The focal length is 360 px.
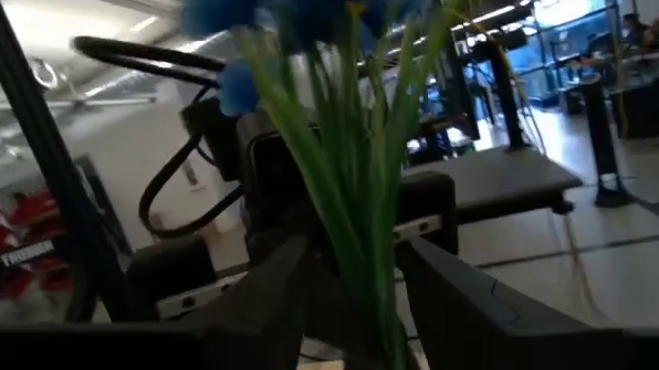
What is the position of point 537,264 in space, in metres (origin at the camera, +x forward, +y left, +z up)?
(2.255, -1.312, -0.502)

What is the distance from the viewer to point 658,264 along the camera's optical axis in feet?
6.269

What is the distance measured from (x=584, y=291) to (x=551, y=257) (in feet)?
1.392

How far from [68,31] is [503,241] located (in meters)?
4.326

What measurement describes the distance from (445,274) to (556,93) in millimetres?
5135

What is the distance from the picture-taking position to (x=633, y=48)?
12.653 feet

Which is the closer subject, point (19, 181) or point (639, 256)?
point (639, 256)

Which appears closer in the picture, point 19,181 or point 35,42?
point 19,181

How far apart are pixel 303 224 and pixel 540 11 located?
5230mm

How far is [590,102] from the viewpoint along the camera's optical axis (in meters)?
2.783

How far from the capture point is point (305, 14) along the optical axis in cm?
11.4

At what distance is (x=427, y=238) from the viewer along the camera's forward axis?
22.4 cm

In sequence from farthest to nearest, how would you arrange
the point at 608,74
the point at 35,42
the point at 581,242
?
the point at 608,74 > the point at 35,42 > the point at 581,242

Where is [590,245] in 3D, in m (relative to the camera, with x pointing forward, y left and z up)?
(2.283, -1.667, -0.388)

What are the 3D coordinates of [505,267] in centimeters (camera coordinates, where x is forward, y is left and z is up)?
(234.1, -115.1, -54.2)

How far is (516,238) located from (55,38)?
14.732 feet

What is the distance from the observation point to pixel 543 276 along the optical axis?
2.124 metres

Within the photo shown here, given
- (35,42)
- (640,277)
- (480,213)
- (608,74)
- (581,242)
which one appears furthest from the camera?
(608,74)

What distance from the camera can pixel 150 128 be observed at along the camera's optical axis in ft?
15.472

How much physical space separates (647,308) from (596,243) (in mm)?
724

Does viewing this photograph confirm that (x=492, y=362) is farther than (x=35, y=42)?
No

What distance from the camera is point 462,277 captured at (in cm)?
7.6

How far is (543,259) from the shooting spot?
2307 millimetres
